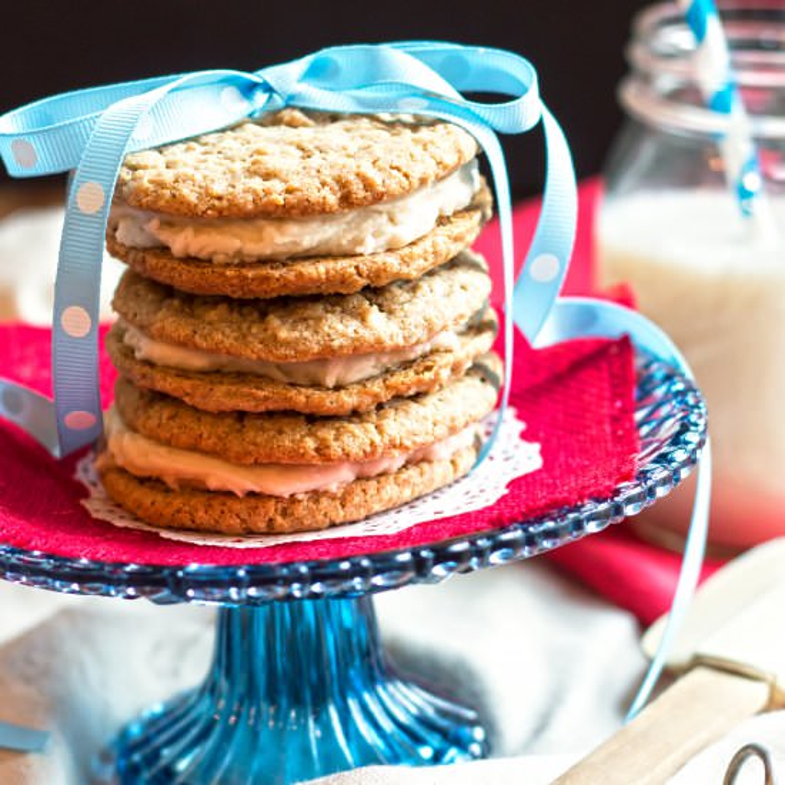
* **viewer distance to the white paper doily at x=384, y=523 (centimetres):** 41.3
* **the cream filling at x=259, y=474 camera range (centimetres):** 41.1
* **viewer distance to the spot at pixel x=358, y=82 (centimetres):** 43.4
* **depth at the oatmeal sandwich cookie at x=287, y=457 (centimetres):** 40.5
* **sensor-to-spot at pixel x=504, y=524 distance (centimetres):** 39.5
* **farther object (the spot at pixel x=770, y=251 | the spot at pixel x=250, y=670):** spot at pixel x=770, y=251
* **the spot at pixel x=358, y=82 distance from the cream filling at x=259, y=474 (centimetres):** 8.8
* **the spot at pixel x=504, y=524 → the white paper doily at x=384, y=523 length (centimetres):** 3.0
